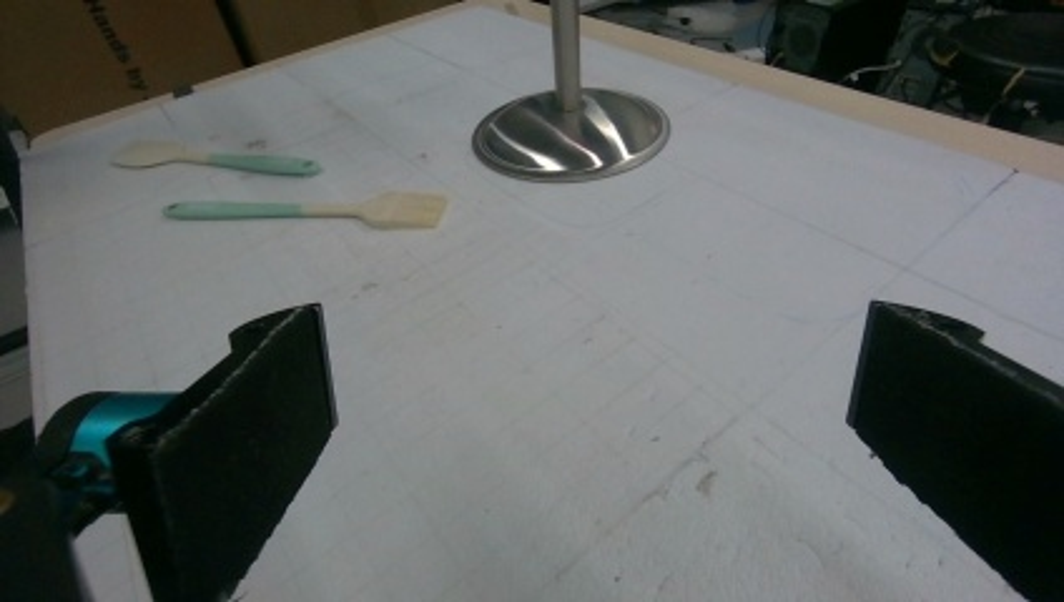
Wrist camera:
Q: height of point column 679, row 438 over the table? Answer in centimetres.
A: 0.0 cm.
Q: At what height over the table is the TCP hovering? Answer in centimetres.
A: 10.7 cm.
